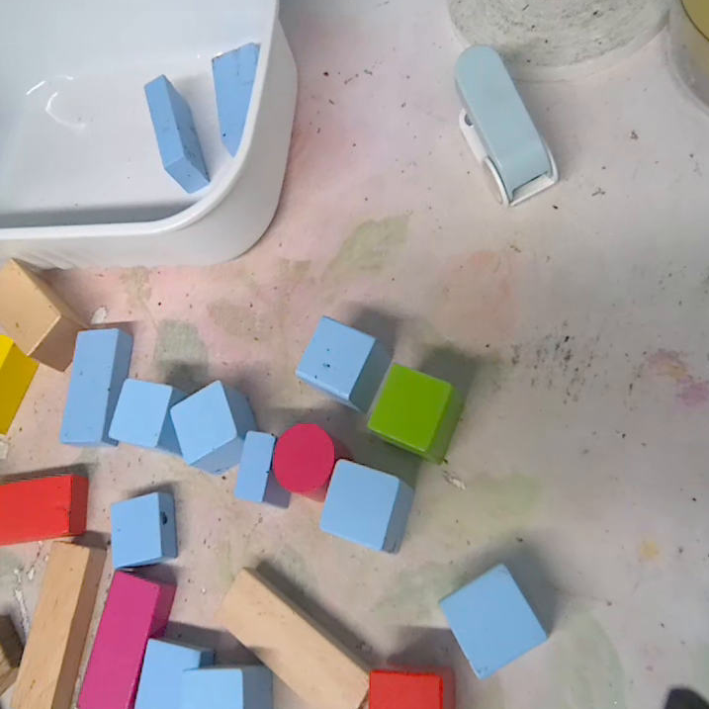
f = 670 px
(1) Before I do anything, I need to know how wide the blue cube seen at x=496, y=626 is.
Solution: Just about 3.0cm.
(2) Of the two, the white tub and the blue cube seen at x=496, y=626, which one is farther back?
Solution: The white tub lies farther out.
